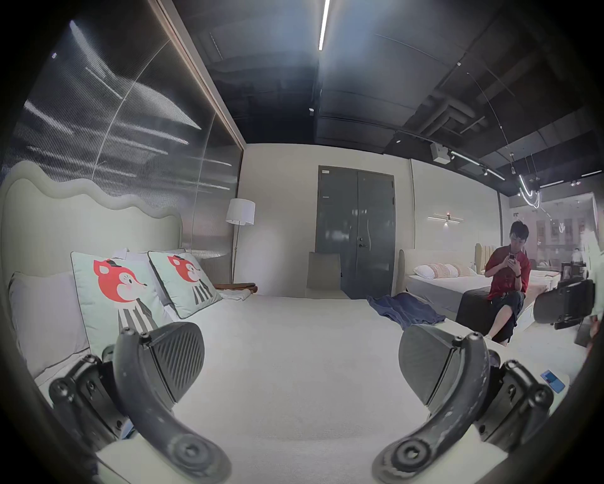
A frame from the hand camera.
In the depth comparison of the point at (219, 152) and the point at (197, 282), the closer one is the point at (197, 282).
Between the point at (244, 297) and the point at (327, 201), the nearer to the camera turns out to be the point at (244, 297).
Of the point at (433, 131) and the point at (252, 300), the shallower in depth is the point at (252, 300).
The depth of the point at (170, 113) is 39 inches.
